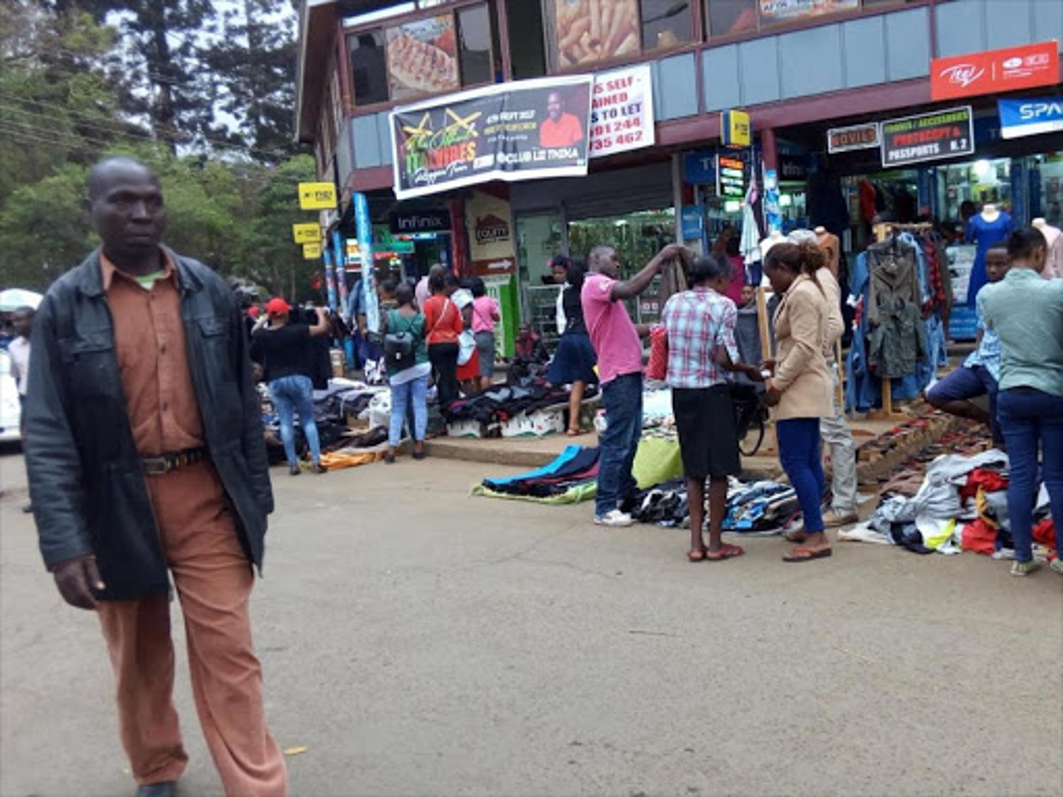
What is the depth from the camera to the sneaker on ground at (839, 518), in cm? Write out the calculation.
Edges: (823, 518), (859, 518)
True span parallel to the image plane ≈ 23.9 cm
Span in the image = 859 - 823 = 36 px
Focal length ≈ 1010 px
Depth = focal length × true span / span in the image = 1010 × 23.9 / 36 = 670.5 cm
